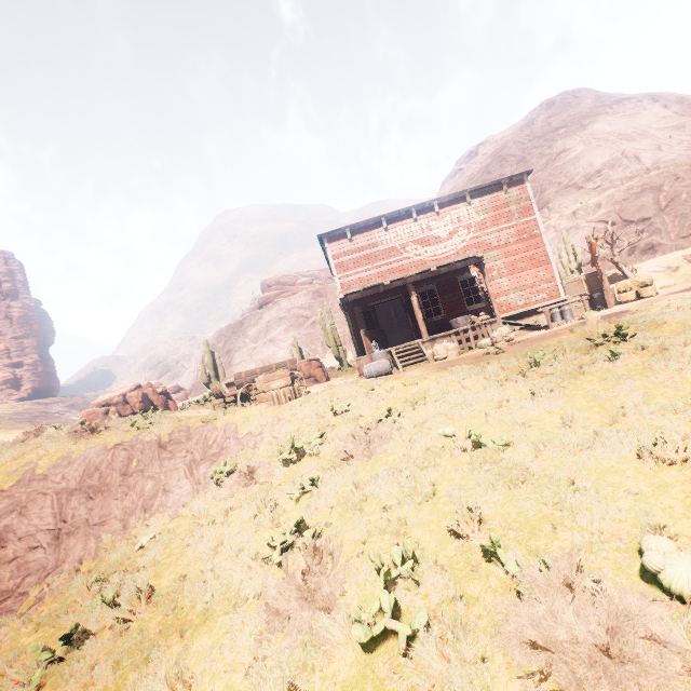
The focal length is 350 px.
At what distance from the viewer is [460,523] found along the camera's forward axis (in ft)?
14.4

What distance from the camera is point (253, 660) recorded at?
4.03 meters

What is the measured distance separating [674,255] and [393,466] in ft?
78.7

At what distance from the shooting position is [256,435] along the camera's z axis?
10.2m

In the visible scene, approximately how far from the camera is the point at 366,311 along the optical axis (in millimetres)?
16578

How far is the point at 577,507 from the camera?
412cm

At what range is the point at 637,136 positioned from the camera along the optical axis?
121 feet

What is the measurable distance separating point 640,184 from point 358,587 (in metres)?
35.7

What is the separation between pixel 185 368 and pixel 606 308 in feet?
225

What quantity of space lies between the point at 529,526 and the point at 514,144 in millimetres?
59909

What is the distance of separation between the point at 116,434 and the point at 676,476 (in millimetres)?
13088

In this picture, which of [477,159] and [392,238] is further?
[477,159]

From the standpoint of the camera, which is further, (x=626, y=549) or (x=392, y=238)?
(x=392, y=238)

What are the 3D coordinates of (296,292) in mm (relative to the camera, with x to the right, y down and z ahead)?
(-8473, -9218, 59594)

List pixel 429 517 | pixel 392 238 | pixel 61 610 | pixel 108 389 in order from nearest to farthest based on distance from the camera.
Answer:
pixel 429 517, pixel 61 610, pixel 392 238, pixel 108 389

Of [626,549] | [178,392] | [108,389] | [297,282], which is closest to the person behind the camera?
[626,549]

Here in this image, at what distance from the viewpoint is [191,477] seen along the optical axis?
9352mm

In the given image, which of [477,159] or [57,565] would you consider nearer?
[57,565]

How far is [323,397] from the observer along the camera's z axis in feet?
36.9

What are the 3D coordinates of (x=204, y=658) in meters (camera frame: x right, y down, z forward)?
(-1.76, 3.91, 4.32)

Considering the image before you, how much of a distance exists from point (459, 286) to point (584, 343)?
8577 mm

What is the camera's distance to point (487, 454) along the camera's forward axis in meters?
5.84

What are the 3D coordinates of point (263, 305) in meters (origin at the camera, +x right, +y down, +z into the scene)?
(-13.71, -6.81, 58.09)
